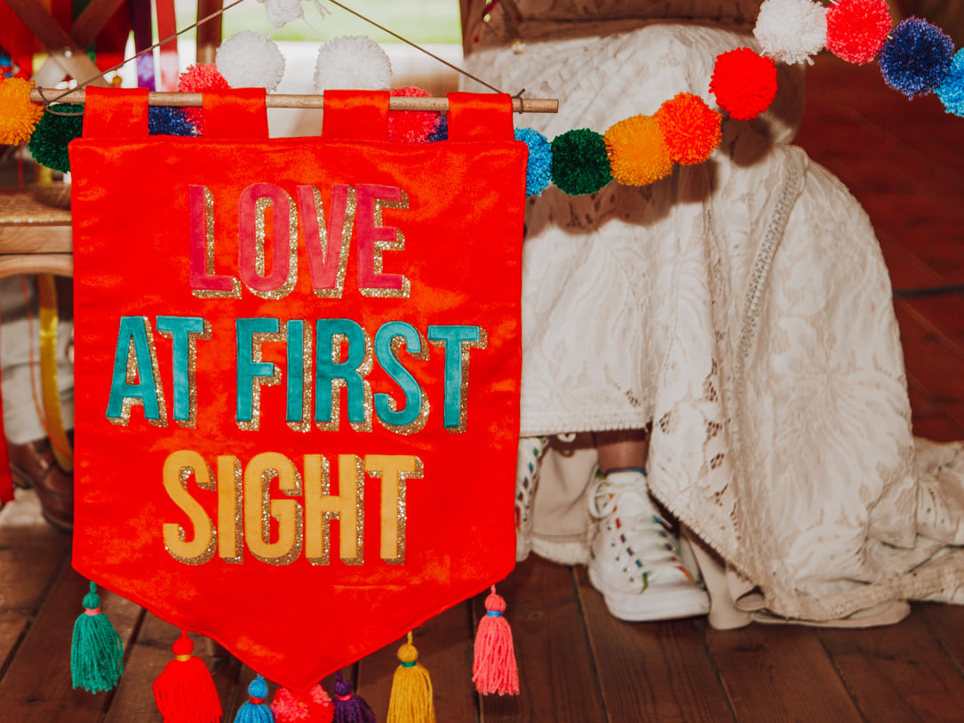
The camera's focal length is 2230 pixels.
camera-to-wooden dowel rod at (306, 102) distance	2.00 m
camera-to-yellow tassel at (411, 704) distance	2.15 m
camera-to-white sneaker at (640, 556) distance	2.51 m
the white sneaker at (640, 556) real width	0.11 m
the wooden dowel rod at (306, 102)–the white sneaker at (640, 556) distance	0.78 m
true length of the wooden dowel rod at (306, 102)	0.47 m
